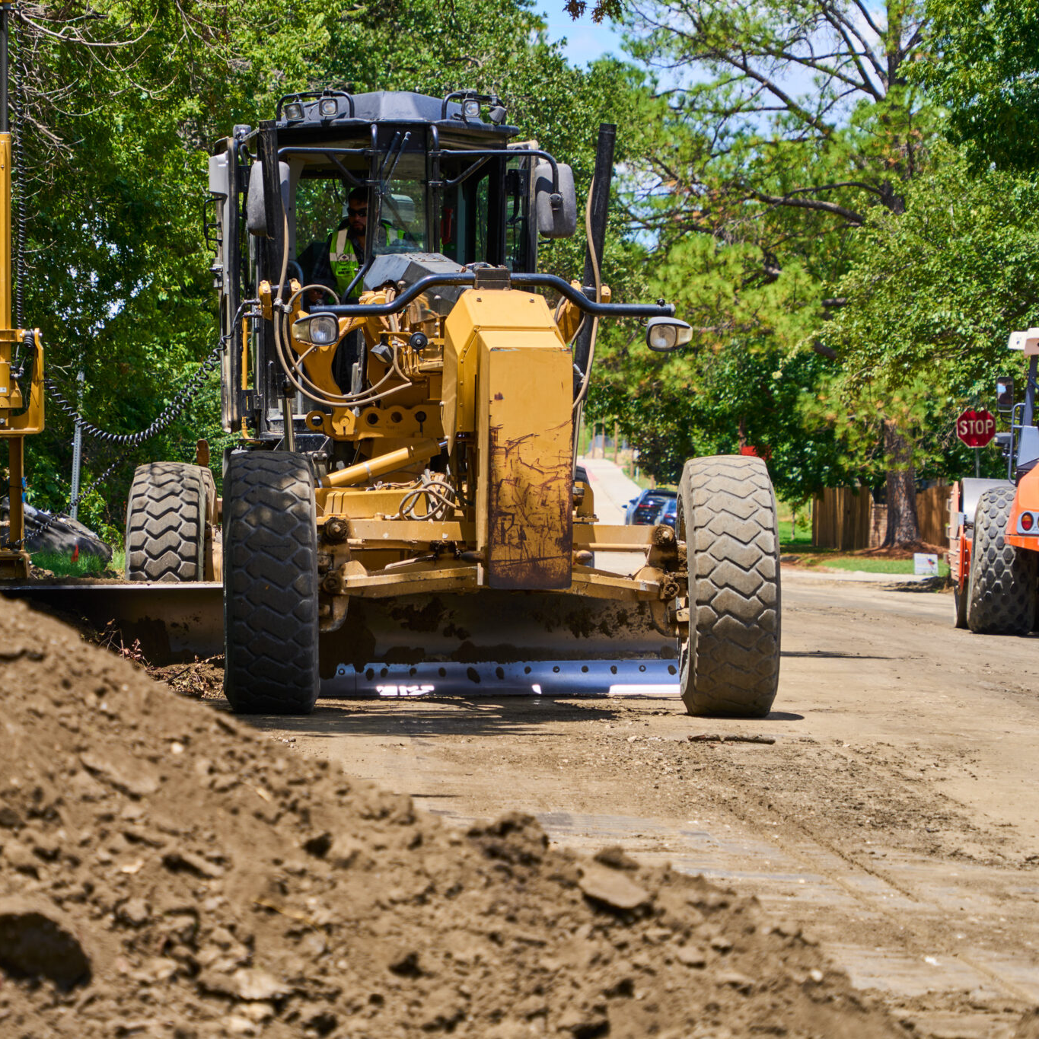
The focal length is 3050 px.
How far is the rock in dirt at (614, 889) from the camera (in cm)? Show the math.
Endpoints: (581, 875), (649, 902)
Real size ~ 17.2 cm
Apparent size = sqrt((649 - 581)**2 + (902 - 875)**2) = 73 px
Depth = focal length * real size / apparent size = 3050 * 17.2 / 73 = 718.6 cm
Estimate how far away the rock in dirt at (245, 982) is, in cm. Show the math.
Endpoints: (200, 985), (288, 986)
Real size ~ 18.7 cm
Apparent size = sqrt((288 - 200)**2 + (986 - 985)**2) = 88 px
Depth = focal length * real size / apparent size = 3050 * 18.7 / 88 = 648.1 cm
